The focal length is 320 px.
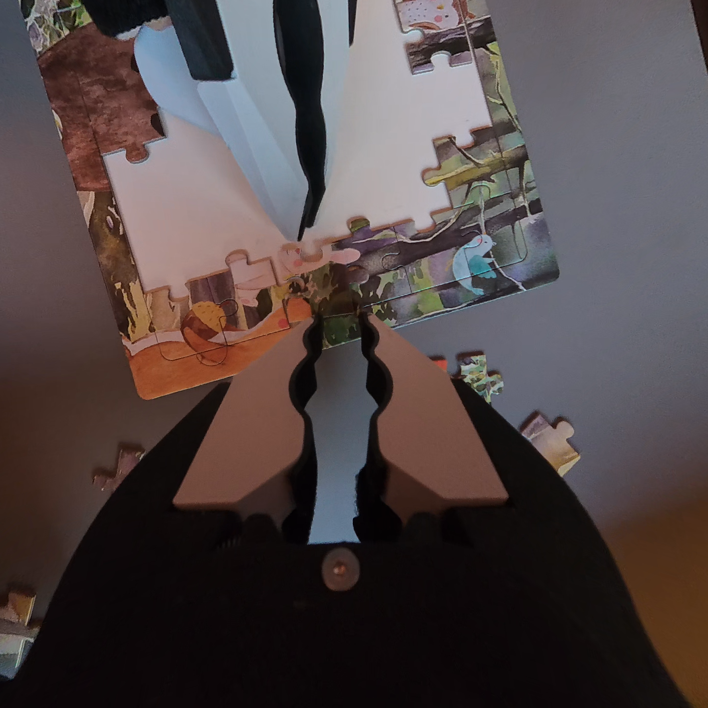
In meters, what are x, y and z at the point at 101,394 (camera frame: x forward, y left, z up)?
(0.150, 0.120, -0.019)

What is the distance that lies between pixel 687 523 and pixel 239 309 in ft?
0.834

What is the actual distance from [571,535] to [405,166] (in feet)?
0.523

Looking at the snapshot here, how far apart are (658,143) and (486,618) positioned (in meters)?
0.232

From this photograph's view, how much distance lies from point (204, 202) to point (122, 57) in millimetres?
77

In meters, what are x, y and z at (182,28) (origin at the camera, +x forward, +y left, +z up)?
(0.074, 0.041, 0.078)

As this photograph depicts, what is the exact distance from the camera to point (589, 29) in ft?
0.527

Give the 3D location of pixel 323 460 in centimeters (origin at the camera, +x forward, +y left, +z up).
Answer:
(15.9, 1.5, -5.2)

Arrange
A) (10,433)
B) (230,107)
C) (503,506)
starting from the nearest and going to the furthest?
(503,506), (230,107), (10,433)

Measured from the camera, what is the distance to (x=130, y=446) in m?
0.152

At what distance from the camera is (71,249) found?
0.481 feet

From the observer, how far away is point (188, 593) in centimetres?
4.8

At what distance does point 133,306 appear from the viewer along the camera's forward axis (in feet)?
0.491

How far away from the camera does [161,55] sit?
0.099 m

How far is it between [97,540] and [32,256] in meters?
0.158

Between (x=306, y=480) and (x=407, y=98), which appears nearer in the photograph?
(x=306, y=480)

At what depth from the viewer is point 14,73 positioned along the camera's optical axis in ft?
0.464

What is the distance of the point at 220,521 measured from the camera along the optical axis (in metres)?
0.061

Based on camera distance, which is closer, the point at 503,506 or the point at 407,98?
the point at 503,506

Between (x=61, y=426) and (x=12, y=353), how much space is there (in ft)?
0.135

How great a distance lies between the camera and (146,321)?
0.493 ft

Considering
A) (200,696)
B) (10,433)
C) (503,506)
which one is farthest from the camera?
(10,433)
